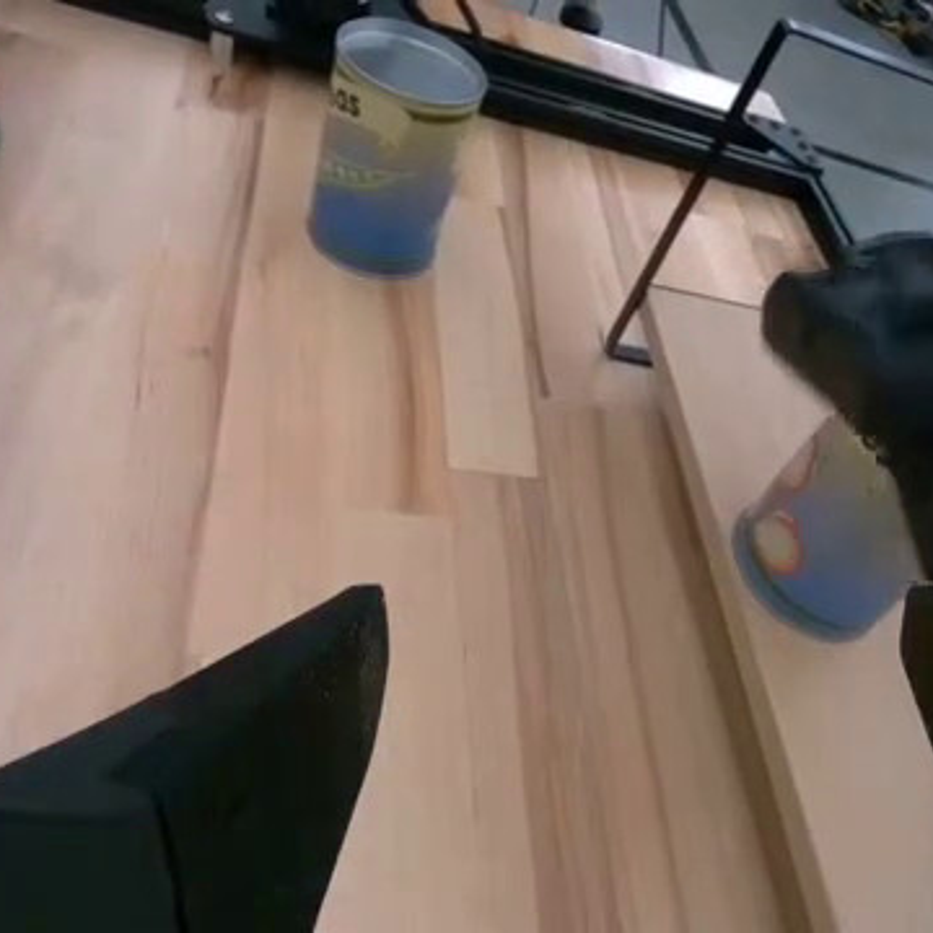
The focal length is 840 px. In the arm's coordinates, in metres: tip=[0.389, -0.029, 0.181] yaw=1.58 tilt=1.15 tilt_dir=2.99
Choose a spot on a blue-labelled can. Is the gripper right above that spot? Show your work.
Blue-labelled can: at (410, 86)
Where the gripper would land: below the image
Offset right in the image ~ -0.062 m
Offset up in the image ~ 0.314 m
Image right, in the arm's axes = (cos(yaw), sin(yaw)) = (cos(1.58), sin(1.58)) = (-0.009, 1.000)
Image up, in the arm's axes = (-sin(yaw), cos(yaw)) = (-1.000, -0.009)
Move = offset right * image right + offset up * image up = -0.062 * (-0.009, 1.000) + 0.314 * (-1.000, -0.009) = (-0.313, -0.065) m
Goal = tip + move = (0.389, -0.029) + (-0.313, -0.065) = (0.076, -0.094) m
Distance to move = sqrt((-0.313)**2 + (-0.065)**2) = 0.320 m
Lined up (within 0.02 m)? 0.320 >= 0.02, so no
